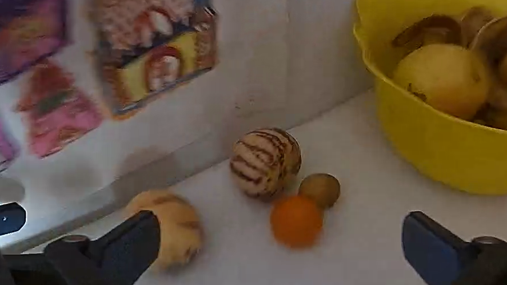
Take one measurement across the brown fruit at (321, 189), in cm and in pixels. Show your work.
Actual size ≈ 2.7 cm
Edges: (304, 178), (337, 199)
Size in the image = √((337 − 304)² + (199 − 178)²) = 39 px
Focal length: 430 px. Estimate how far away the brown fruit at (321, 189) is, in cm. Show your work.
Depth = focal length × actual size ÷ size in the image = 430 × 2.7 ÷ 39 = 29.8 cm
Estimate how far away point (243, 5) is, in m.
0.270
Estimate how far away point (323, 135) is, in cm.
35.5
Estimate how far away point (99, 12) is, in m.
0.213
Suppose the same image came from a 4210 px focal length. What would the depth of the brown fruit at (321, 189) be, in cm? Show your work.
Depth = focal length × actual size ÷ size in the image = 4210 × 2.7 ÷ 39 = 291.5 cm
